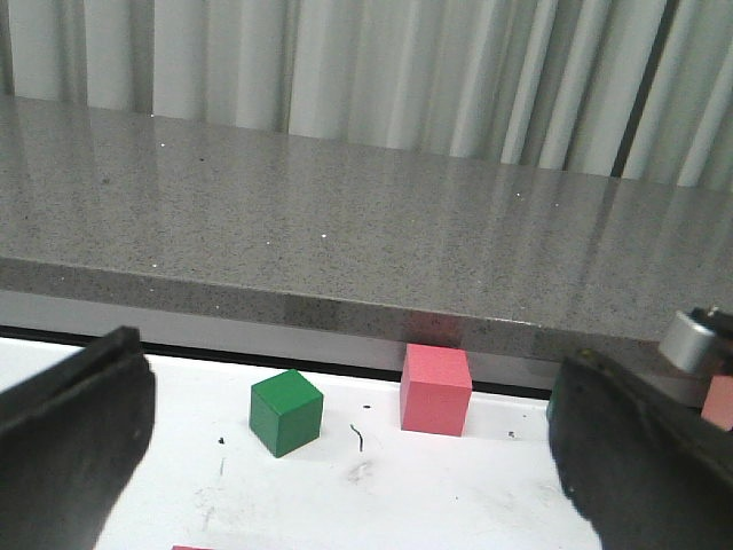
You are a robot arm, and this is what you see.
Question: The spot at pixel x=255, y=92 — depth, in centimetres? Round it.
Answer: Maybe 110 cm.

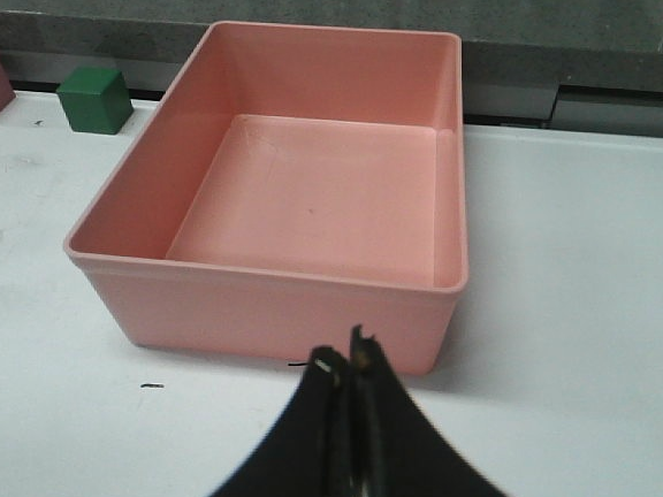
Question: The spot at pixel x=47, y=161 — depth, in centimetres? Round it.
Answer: Maybe 56 cm.

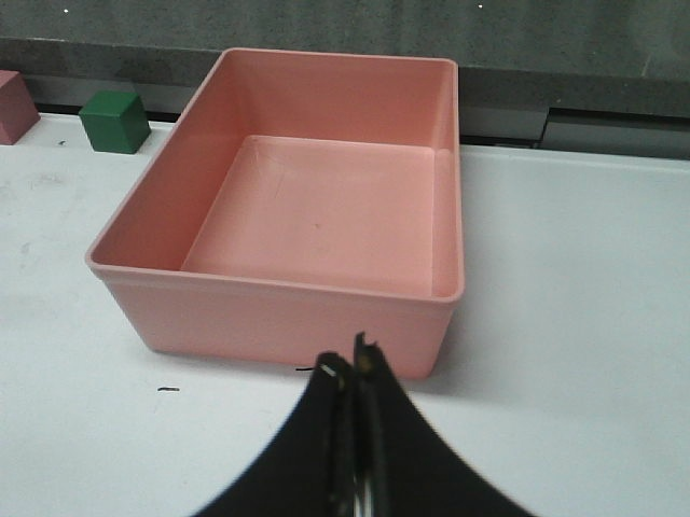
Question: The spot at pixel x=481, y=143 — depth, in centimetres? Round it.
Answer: Maybe 61 cm.

